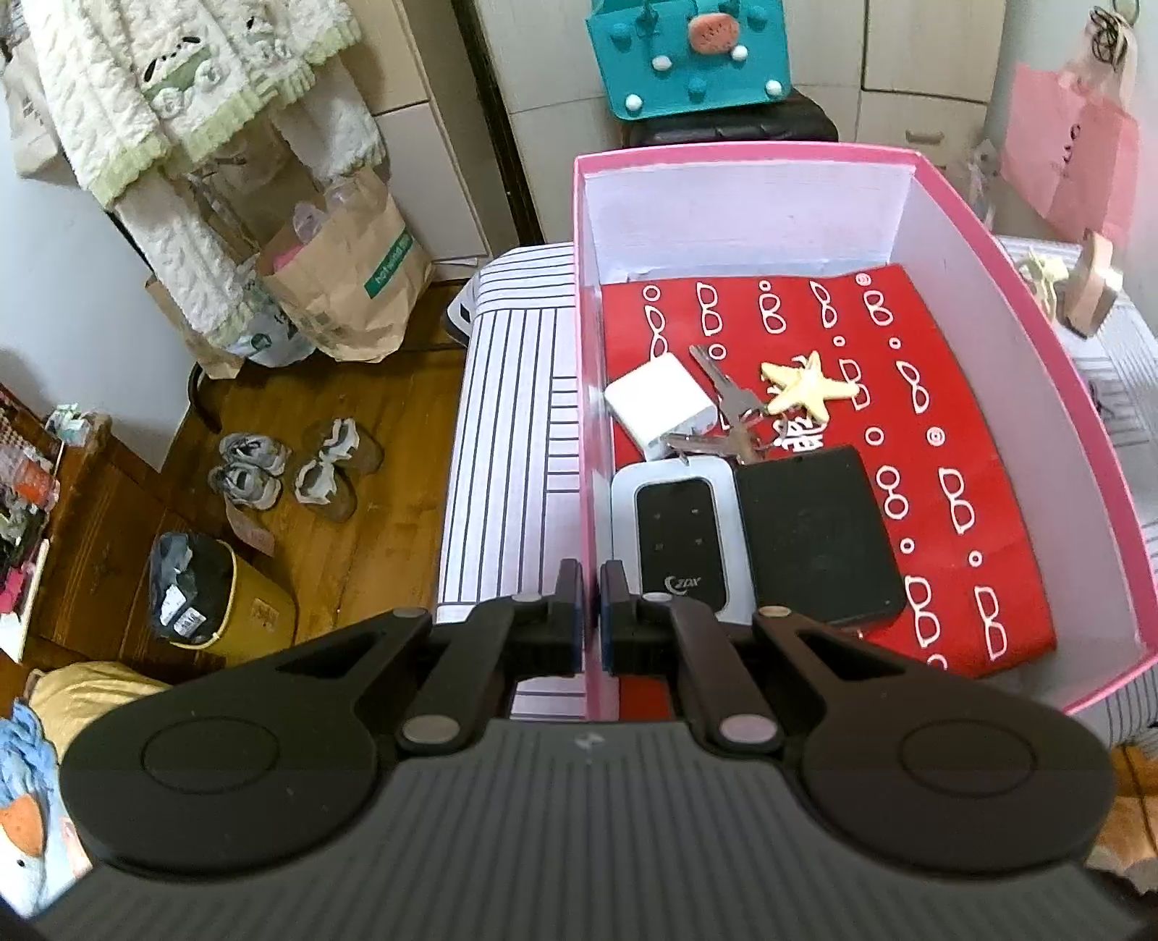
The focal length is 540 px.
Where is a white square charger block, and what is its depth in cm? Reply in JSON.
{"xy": [663, 410], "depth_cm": 25.9}
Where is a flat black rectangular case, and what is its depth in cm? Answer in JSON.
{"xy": [818, 536], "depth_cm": 21.4}
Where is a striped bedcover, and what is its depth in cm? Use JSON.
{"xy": [500, 406], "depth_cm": 31.2}
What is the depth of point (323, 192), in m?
0.910
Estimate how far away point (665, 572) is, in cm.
22.3
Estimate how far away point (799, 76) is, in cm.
79.7
